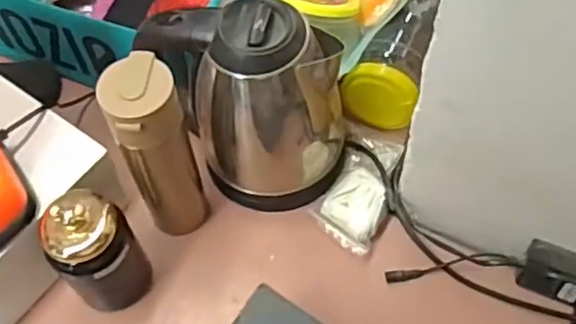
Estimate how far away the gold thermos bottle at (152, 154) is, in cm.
64.2
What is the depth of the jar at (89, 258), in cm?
63.2
